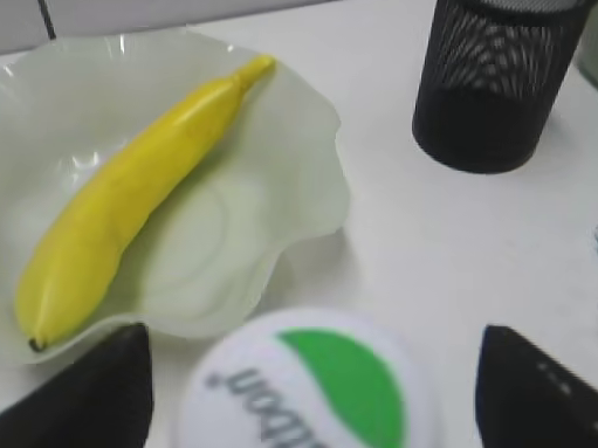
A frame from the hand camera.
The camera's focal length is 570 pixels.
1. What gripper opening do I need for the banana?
32 millimetres
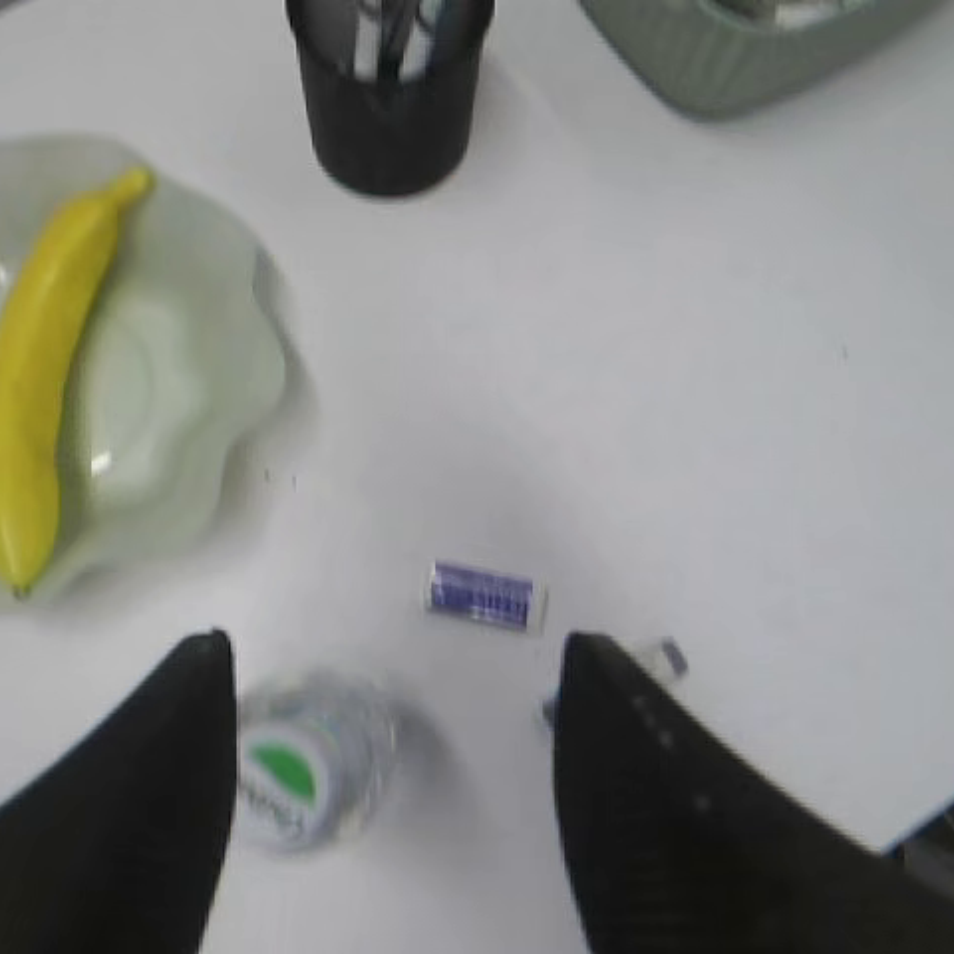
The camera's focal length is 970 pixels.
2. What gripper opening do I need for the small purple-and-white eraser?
23 millimetres
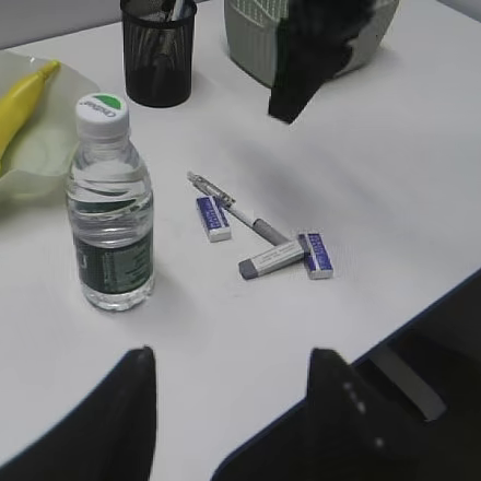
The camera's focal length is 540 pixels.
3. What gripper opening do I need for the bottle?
56 millimetres
